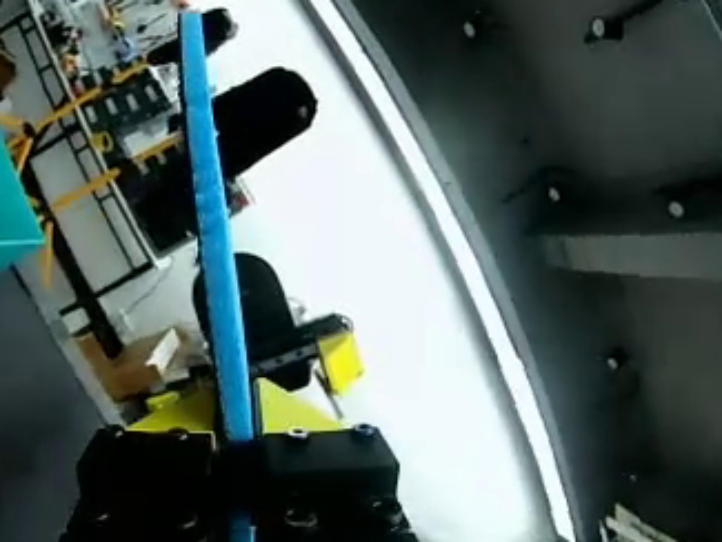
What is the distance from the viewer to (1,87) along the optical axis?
2.431 m

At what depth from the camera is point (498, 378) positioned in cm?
374.5

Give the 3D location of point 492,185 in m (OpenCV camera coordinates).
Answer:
(0.957, -0.575, 3.249)

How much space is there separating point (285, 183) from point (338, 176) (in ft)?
1.270

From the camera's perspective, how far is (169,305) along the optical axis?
308.2 centimetres

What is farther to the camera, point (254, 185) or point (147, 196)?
point (254, 185)

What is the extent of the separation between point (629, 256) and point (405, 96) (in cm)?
178.2

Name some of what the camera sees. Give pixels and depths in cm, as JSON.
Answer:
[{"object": "insole", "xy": [216, 216], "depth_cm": 9.7}]

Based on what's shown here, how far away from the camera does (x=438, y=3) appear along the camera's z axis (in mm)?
3039

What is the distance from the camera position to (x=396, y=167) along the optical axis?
11.137ft

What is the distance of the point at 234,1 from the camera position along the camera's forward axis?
9.910 feet

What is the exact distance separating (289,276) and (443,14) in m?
2.215

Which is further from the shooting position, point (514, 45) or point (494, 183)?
point (494, 183)

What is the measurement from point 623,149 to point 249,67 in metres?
2.585

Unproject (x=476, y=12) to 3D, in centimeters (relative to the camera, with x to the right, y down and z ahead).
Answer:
(87.8, -168.6, 279.0)

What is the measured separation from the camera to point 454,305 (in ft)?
11.739

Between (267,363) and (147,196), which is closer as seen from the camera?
(267,363)

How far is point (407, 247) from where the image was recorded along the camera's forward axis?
3447 millimetres
